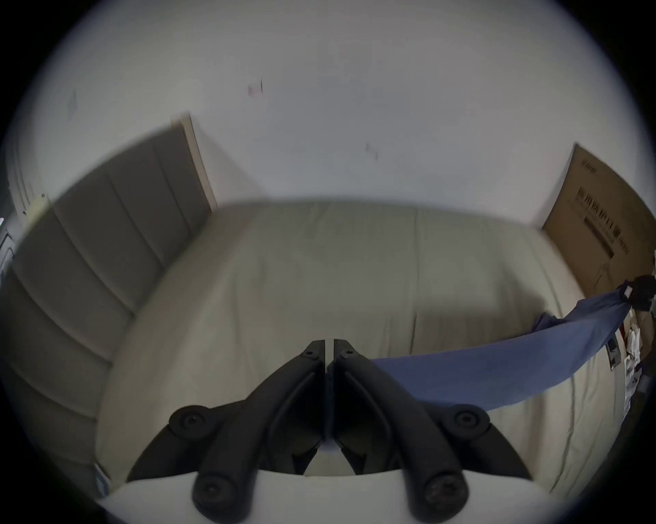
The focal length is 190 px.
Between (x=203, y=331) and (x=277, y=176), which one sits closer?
(x=203, y=331)

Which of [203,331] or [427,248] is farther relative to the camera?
[427,248]

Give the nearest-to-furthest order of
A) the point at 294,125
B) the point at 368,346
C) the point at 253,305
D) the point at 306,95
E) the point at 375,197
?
the point at 368,346 < the point at 253,305 < the point at 306,95 < the point at 294,125 < the point at 375,197

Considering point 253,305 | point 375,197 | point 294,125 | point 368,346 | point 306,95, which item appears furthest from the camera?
point 375,197

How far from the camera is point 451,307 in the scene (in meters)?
0.302

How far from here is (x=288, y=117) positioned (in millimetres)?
452

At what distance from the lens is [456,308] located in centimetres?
30.0

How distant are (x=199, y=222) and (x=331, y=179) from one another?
460mm

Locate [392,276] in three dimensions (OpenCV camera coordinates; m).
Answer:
(0.121, 0.026, 0.357)

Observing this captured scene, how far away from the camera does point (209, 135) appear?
480 mm

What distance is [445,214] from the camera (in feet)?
1.674

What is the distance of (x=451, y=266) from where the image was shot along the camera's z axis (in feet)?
1.209

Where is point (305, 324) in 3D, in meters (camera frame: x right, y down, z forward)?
(-0.036, 0.098, 0.296)

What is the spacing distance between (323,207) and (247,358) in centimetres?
42.4

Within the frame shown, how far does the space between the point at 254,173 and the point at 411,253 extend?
558mm

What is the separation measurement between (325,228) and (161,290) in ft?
1.437

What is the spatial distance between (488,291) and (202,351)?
55.7 cm

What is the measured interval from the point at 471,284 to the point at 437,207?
0.998 feet

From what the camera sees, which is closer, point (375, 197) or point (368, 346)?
point (368, 346)

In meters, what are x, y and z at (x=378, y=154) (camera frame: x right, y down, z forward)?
(0.150, -0.328, 0.518)

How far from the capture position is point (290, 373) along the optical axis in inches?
2.98

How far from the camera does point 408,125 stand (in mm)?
435

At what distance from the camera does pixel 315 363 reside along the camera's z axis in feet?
0.276
